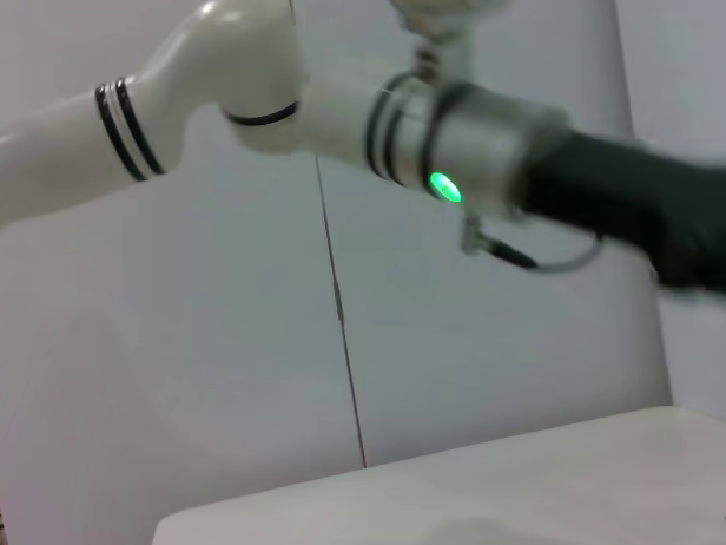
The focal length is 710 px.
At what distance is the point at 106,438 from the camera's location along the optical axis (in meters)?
0.796

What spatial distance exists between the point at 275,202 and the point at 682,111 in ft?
1.467

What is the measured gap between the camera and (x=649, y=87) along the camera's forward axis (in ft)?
2.612

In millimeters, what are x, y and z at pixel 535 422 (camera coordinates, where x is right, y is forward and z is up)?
(209, 863, -182)

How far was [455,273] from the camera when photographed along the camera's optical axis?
83.6 centimetres

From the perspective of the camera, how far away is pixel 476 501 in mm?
671

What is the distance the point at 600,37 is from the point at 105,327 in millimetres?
652

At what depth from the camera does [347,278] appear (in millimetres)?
818

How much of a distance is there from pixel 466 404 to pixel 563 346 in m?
0.138

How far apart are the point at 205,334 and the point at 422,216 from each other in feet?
0.919

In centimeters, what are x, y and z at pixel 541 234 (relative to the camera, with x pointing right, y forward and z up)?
(21.3, 84.8, 4.6)

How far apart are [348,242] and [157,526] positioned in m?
0.383

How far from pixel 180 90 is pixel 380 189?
16.73 inches

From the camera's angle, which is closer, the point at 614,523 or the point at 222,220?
the point at 614,523

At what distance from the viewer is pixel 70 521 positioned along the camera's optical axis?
798 mm

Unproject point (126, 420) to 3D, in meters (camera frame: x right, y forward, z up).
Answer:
(-0.260, 0.797, -0.163)

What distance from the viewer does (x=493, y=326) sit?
2.780 ft

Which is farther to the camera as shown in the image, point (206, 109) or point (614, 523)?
point (206, 109)

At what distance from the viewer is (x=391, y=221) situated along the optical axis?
2.691 feet

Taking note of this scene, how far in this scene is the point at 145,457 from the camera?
80.3 cm
